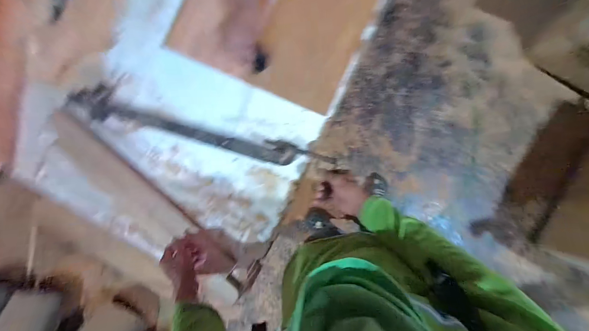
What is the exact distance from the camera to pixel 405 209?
4.698 ft

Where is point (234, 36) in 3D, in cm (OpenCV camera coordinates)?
(-15.2, -32.6, 62.9)

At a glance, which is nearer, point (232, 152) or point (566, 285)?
point (232, 152)

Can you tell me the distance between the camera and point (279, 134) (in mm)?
665

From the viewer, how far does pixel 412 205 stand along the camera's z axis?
1429 millimetres

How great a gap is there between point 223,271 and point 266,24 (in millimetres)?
643

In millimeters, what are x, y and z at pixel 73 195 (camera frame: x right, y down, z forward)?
(-844, 113, 950)

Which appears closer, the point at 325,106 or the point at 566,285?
the point at 325,106

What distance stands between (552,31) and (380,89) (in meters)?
0.886

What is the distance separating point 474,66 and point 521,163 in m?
0.576

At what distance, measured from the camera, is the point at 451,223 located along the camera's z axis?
132.0 cm

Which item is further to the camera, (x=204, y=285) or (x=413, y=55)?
(x=413, y=55)

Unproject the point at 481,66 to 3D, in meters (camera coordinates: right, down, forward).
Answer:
(1.030, -0.542, 1.369)

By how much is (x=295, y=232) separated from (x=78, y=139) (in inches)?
26.25

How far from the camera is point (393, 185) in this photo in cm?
144.1

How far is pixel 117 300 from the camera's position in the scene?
5.080 feet

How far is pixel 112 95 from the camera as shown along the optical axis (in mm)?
703

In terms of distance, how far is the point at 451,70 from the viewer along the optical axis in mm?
1438

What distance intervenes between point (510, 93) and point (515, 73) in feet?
0.348

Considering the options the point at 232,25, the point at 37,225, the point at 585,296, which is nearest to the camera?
the point at 232,25

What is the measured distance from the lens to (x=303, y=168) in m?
0.660

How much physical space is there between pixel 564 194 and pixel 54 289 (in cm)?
282.7

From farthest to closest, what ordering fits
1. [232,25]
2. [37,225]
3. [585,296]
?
[37,225]
[585,296]
[232,25]
